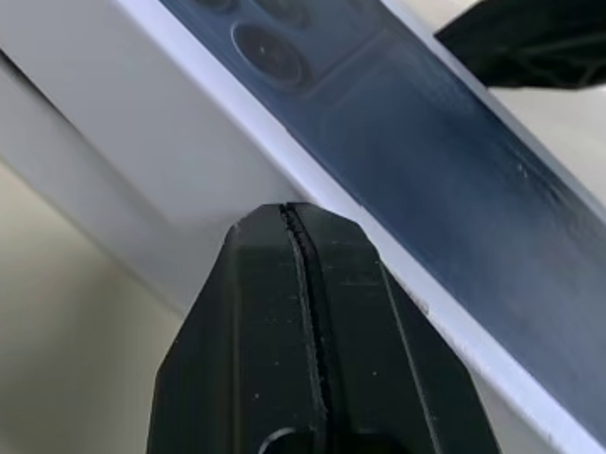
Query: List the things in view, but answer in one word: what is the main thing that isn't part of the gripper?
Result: Box
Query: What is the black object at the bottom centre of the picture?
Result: A gripper finger
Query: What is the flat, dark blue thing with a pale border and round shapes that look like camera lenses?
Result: It looks like the top of a box with a picture of a phone on it.
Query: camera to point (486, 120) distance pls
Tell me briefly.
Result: Point (486, 120) has a depth from the camera of 168 millimeters.
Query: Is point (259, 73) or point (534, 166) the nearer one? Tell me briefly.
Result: Of the two, point (259, 73) and point (534, 166), the one nearest the camera is point (259, 73).
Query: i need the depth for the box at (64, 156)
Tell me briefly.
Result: The box at (64, 156) is at a depth of 117 millimeters.
